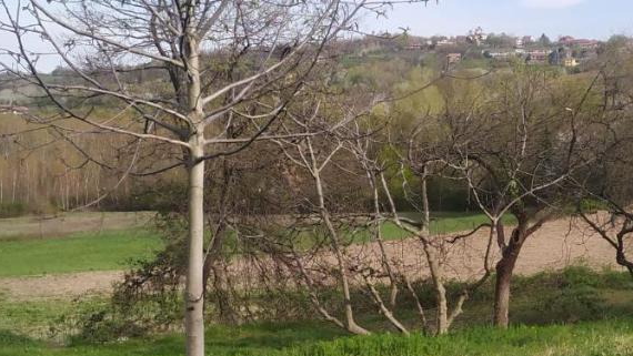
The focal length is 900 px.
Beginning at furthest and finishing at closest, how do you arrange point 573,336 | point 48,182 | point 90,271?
point 48,182 > point 90,271 > point 573,336

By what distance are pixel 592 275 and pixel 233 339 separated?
11.7m

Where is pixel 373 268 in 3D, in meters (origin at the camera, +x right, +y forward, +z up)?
(1.15, 18.08, -1.83)

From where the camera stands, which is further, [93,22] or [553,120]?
[553,120]

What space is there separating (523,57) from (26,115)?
10.9 m

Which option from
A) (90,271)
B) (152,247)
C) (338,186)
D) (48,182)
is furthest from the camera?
(48,182)

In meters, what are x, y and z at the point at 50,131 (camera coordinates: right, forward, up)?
(-3.08, 11.43, 0.52)

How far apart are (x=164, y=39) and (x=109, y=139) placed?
7980mm

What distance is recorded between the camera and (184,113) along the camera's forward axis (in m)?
9.42

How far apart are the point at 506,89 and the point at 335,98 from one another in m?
4.06

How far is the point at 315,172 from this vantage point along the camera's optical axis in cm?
1482

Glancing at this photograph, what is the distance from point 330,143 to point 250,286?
586cm

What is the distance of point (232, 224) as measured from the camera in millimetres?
19597

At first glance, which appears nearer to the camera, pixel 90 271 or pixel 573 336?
pixel 573 336

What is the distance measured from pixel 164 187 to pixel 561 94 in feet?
30.2

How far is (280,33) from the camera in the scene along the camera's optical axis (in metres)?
10.7

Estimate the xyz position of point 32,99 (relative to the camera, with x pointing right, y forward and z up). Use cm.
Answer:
(-278, 971, 76)

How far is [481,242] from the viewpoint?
102 ft

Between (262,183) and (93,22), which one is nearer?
(93,22)

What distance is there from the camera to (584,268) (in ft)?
87.9

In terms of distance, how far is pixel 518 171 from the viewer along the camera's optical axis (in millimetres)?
16888

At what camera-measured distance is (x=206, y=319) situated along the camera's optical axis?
74.1 feet

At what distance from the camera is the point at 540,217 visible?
18.4 m
